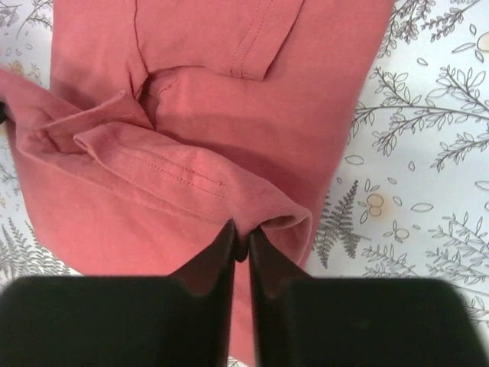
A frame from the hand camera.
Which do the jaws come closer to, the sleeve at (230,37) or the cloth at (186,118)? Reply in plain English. Between the sleeve at (230,37) and the cloth at (186,118), the end effector is closest to the cloth.
